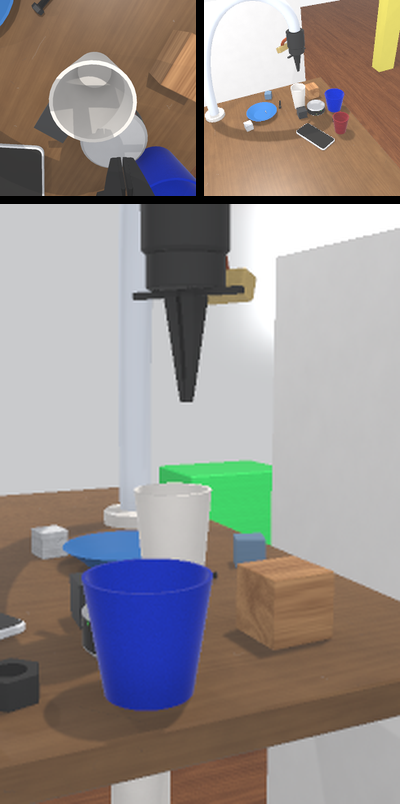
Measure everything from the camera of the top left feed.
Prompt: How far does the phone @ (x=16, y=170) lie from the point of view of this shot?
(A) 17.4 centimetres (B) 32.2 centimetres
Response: B

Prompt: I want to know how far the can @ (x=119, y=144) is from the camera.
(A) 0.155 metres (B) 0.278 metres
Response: B

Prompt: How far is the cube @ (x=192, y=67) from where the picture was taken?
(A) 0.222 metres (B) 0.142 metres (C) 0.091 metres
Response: A

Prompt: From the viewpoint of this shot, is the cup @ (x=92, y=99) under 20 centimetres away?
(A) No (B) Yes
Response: A

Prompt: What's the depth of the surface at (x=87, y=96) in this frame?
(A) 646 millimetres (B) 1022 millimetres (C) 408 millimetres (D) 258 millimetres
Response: D

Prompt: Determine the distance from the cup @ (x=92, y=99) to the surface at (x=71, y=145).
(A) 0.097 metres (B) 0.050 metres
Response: A

